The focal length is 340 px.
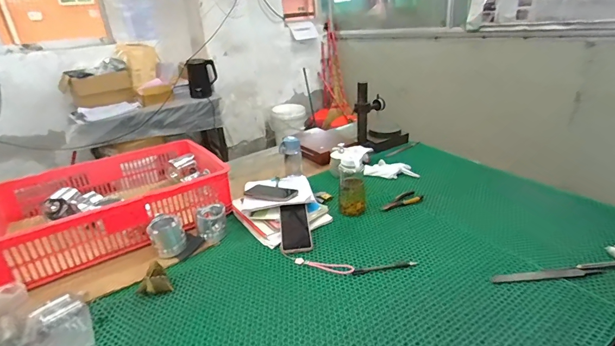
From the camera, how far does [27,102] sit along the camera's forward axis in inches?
88.05

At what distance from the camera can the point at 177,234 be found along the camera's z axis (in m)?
0.895

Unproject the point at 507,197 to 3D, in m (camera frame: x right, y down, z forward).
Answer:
(0.631, 0.078, 1.083)

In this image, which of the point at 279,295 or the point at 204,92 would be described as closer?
the point at 279,295

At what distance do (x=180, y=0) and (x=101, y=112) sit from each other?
93.7 centimetres

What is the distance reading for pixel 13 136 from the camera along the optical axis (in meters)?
2.161

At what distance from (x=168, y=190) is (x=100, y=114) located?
1647 millimetres

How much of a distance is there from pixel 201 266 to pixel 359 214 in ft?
1.494

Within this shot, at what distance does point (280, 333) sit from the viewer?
2.158 feet

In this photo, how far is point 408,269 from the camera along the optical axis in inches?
30.84

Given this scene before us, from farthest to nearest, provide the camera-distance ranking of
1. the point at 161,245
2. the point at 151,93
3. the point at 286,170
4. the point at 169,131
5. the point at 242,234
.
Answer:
the point at 169,131, the point at 151,93, the point at 286,170, the point at 242,234, the point at 161,245

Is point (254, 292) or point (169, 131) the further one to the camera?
point (169, 131)

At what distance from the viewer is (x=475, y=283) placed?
2.415 ft

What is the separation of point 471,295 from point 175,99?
2015 mm

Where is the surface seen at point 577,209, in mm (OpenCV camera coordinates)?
(804, 109, 1022)

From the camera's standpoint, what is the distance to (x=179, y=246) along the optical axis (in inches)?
35.62

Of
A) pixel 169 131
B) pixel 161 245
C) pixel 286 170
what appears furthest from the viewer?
pixel 169 131

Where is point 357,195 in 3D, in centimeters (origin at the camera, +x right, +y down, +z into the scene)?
(14.5, 6.4, 100.2)

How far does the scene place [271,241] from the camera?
0.902 metres

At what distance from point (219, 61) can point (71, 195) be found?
5.755 feet

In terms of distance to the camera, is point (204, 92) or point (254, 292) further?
point (204, 92)

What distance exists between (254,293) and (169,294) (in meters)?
0.193

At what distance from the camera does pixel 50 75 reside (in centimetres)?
226.5
